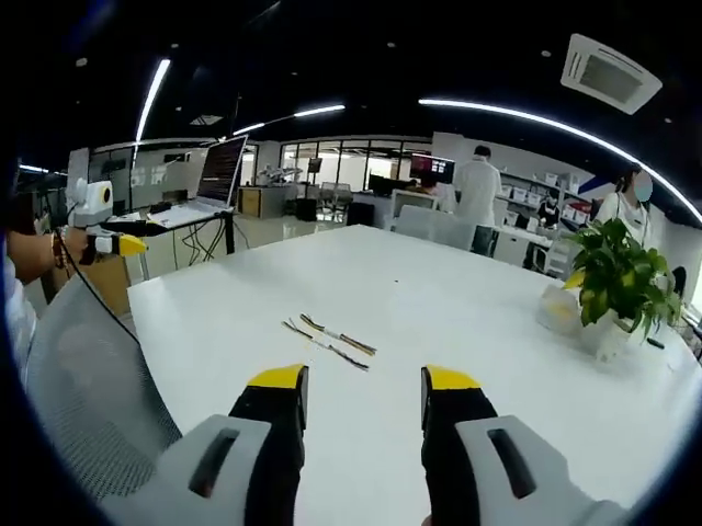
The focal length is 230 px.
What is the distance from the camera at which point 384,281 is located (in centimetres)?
62.4

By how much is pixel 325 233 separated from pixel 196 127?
6.094 meters

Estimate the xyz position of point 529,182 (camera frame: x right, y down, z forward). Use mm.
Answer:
(3967, -1953, 4090)

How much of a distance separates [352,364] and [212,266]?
51.2 cm

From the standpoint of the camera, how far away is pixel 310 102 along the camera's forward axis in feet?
12.944

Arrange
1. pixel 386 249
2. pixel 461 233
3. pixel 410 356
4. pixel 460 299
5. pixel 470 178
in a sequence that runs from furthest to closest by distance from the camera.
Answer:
1. pixel 470 178
2. pixel 461 233
3. pixel 386 249
4. pixel 460 299
5. pixel 410 356

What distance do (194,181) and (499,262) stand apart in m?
6.842

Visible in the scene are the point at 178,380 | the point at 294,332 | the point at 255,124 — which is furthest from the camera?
the point at 255,124

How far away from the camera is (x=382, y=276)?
64.8 centimetres

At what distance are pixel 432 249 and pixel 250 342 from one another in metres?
0.866

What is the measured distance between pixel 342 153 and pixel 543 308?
20.680 ft

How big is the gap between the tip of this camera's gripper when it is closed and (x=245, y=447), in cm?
9.4

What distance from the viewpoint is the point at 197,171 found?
4.830 metres

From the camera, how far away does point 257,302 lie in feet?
1.461

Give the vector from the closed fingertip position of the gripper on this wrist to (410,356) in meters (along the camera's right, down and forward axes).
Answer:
(0.072, 0.093, 0.223)

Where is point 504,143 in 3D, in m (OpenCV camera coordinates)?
(3.517, -2.998, 4.249)

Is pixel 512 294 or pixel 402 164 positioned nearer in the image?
pixel 512 294

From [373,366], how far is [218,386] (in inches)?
8.95

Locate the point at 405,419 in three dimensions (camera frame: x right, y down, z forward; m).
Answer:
(0.056, 0.189, 0.236)

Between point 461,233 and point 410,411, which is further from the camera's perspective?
point 461,233

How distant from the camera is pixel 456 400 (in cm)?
7.3

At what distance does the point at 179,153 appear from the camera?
4.310 m

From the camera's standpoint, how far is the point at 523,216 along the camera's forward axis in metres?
4.273

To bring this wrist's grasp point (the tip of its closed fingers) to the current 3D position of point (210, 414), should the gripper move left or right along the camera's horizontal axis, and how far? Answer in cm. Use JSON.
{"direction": "left", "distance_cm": 19.1}

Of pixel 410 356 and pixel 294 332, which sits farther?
pixel 294 332

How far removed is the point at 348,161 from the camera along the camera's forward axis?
5.909 metres

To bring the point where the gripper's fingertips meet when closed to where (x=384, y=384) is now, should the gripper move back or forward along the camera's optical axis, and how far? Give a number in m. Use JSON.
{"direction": "forward", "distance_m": 0.164}
